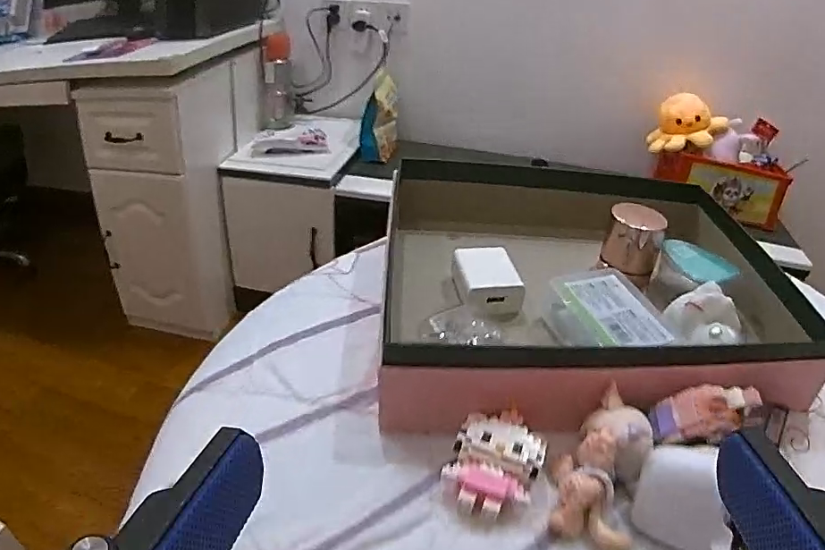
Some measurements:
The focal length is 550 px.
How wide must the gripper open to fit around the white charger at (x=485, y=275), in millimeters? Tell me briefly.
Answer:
Close to 45 millimetres.
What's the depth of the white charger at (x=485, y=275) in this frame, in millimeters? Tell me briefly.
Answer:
Estimated at 368 millimetres.
